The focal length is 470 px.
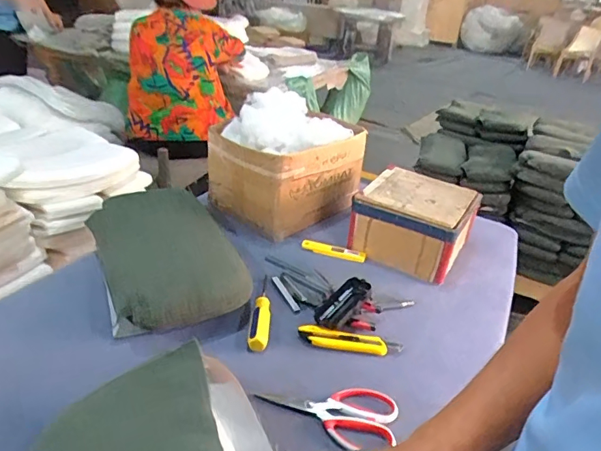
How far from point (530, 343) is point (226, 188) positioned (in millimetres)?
798

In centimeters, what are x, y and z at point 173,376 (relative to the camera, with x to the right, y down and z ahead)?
(-13.8, 16.5, 51.5)

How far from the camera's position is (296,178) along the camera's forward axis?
96.8 centimetres

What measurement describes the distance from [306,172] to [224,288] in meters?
0.33

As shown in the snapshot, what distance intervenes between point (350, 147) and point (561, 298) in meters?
0.69

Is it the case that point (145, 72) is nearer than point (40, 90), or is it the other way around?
point (145, 72)

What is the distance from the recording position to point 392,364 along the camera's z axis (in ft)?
2.37

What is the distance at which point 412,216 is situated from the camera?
906 mm

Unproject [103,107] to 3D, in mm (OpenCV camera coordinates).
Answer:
(-988, -591, 2373)

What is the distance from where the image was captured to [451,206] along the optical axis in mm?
956

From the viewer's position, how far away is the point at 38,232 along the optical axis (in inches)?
54.34

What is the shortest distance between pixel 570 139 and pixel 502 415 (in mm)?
2109

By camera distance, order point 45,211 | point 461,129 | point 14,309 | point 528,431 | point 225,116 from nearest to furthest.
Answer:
point 528,431, point 14,309, point 45,211, point 225,116, point 461,129

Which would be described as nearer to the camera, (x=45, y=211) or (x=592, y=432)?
(x=592, y=432)

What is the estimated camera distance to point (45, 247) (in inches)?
56.06

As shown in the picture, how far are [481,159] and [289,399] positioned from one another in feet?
6.33

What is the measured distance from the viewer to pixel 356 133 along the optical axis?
105.3cm

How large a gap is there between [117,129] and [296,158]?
1583mm

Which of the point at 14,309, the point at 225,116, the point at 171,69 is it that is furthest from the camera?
the point at 225,116

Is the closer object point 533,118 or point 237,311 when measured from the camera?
point 237,311

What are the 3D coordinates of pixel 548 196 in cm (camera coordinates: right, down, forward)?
(106.3, -12.4, 202.4)

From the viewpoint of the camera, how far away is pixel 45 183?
1.37 meters

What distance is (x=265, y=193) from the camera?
96.2cm
